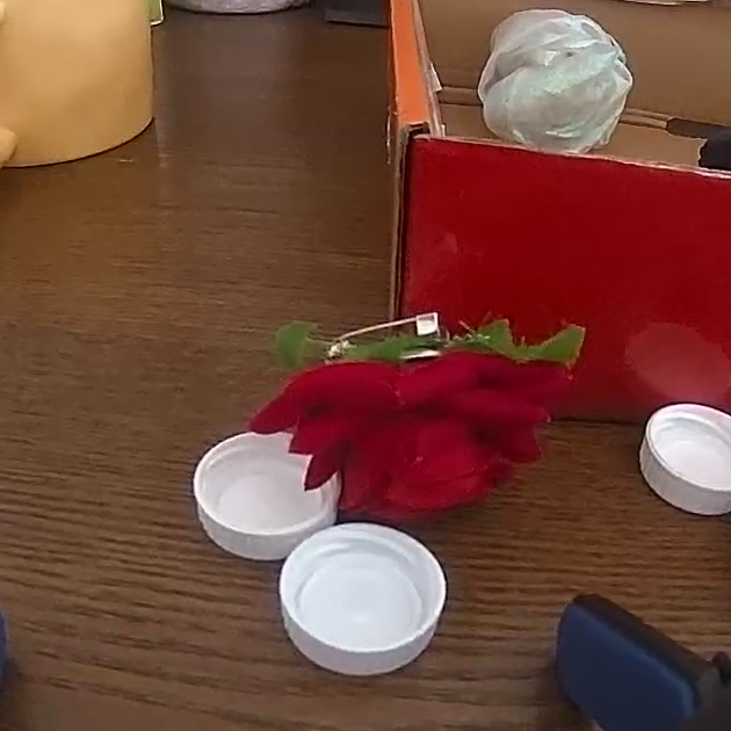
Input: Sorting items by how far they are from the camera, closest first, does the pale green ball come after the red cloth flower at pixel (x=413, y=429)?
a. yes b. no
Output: a.
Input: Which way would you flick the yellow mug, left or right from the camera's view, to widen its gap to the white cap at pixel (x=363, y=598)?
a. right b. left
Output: b.
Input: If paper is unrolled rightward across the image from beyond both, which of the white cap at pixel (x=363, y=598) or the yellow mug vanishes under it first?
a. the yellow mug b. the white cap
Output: a.
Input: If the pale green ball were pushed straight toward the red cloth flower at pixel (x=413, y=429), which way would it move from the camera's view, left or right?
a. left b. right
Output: a.
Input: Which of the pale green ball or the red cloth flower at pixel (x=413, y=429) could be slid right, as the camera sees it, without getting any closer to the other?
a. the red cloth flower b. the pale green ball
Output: b.
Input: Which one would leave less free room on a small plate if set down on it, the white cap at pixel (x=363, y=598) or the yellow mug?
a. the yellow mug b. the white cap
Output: a.
